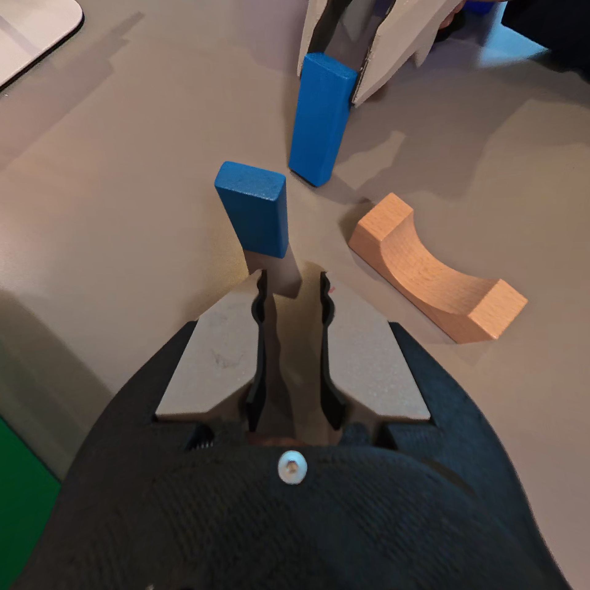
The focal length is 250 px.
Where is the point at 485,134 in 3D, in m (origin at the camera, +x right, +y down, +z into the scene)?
(0.148, -0.125, 0.192)

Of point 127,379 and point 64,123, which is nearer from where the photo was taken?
point 127,379

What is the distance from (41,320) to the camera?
152 mm

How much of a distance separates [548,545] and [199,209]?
0.886ft

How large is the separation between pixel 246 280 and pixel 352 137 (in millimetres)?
151

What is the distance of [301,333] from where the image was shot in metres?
0.150

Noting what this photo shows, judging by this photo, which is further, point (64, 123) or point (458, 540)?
point (64, 123)

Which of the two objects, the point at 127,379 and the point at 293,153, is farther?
the point at 293,153

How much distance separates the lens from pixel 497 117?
197mm

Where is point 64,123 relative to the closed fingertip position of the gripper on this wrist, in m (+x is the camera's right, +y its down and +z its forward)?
(-0.180, -0.120, 0.041)

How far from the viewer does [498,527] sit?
0.145 feet

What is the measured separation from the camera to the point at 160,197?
17.6 cm

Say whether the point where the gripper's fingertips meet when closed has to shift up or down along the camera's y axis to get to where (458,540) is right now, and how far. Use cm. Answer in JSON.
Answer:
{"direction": "down", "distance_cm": 5.5}

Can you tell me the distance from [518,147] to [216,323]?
254mm

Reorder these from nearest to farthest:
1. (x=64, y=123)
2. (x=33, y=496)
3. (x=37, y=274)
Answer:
(x=33, y=496)
(x=37, y=274)
(x=64, y=123)

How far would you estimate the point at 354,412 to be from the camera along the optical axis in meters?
0.067

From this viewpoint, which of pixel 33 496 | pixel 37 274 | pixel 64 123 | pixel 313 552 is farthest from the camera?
pixel 64 123

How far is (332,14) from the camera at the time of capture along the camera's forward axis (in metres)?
0.127

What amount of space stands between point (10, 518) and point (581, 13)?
0.443 metres

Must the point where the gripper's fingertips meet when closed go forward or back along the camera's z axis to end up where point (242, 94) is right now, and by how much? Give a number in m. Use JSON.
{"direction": "forward", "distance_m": 0.051}

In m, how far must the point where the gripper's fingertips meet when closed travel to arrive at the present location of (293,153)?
0.084

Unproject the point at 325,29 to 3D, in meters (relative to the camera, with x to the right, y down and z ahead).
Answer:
(0.016, -0.139, 0.129)

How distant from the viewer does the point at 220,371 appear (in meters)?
0.075

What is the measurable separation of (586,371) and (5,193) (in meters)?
0.395

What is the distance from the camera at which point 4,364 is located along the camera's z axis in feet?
0.475

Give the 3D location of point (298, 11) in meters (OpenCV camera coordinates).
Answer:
(0.003, -0.265, 0.232)

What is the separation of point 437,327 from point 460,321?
0.071 feet
